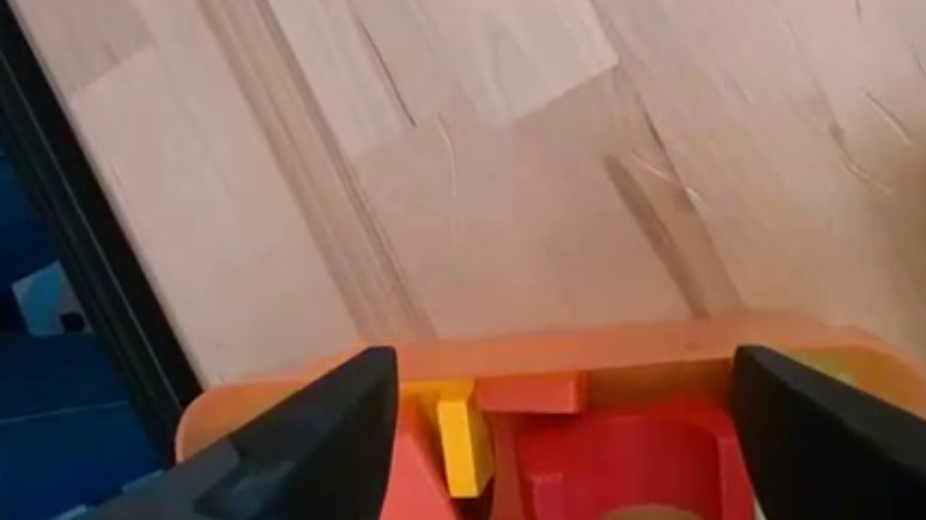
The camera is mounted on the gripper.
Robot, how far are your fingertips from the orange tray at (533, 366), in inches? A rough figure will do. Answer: 3
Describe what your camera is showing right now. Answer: Two dark gripper fingers are over an orange container holding red and yellow block-like pieces, next to a light wooden surface with a black edge and blue areas on the left.
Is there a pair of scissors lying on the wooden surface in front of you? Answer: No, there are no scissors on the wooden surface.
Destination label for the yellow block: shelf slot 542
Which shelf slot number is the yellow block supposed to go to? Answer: The yellow block should go to shelf slot 542.
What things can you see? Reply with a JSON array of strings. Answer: ["wooden surface", "orange container", "red blocks", "yellow block", "black gripper fingers", "black edge strip"]
